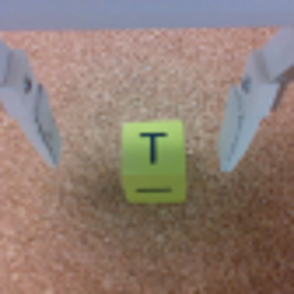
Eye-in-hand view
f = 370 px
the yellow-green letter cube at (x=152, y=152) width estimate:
3.1 cm.
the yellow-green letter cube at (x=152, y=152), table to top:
3.5 cm.
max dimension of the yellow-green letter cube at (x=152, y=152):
4.5 cm.
